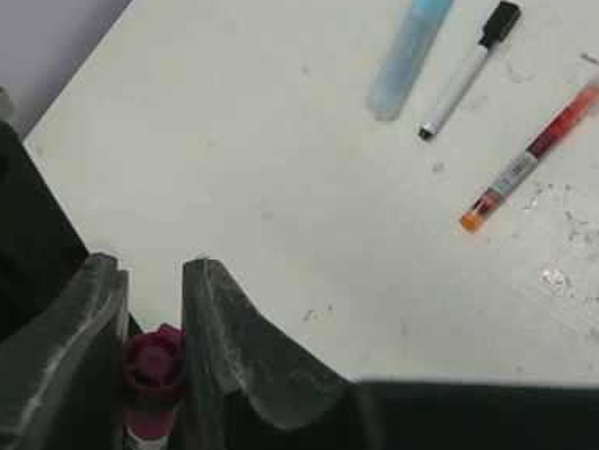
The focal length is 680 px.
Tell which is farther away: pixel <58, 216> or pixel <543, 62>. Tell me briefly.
I think pixel <543, 62>.

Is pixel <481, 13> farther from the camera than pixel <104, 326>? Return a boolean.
true

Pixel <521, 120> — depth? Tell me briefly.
Close to 45.9cm.

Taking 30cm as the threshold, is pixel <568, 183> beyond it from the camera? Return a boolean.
true

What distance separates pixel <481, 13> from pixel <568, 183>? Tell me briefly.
13.6cm

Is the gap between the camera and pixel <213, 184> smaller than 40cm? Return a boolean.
false

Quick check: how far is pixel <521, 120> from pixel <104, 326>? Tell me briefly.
They're about 40.7cm apart.

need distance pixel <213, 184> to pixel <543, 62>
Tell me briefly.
~24.9cm

